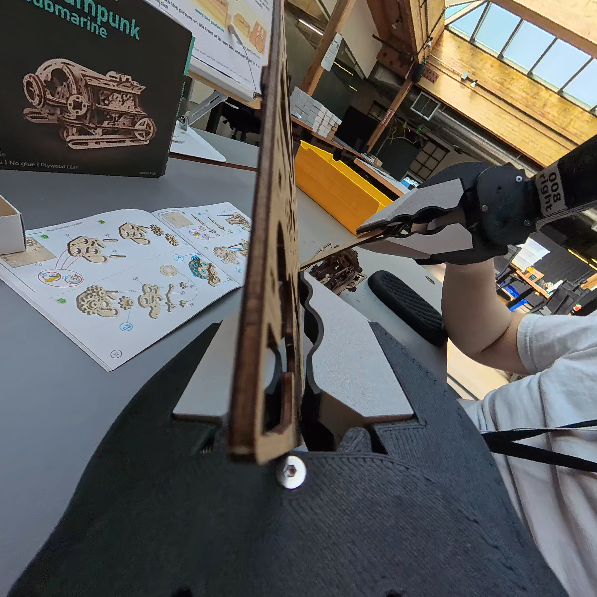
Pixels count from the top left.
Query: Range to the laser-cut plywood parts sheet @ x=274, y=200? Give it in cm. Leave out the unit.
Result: 5.8
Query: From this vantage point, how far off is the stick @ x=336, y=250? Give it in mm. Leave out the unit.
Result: 254
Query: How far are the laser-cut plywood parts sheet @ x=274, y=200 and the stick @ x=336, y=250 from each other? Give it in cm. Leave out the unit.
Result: 20.2
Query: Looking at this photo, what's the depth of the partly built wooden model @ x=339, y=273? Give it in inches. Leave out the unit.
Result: 13.1
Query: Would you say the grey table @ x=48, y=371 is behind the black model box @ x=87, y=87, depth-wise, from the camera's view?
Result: no
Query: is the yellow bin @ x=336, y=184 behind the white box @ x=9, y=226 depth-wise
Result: yes
